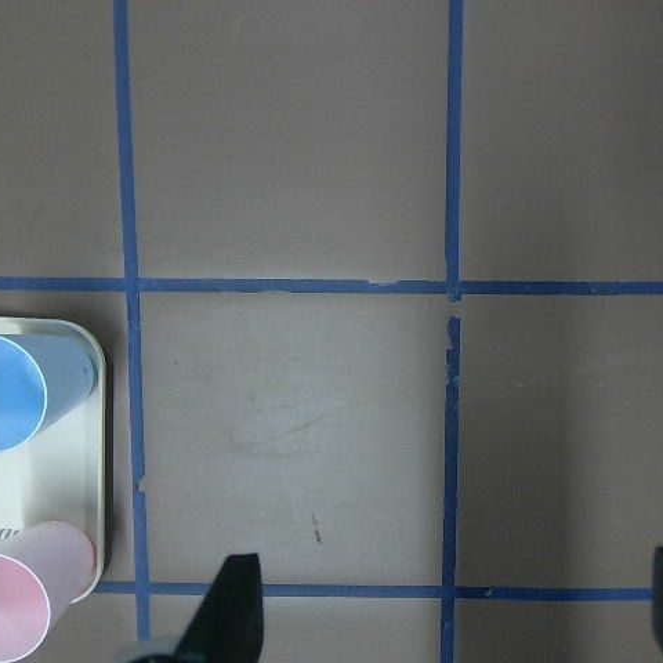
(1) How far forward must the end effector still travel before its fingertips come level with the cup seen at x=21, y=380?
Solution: 29.8cm
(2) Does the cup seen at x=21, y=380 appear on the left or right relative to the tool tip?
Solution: left
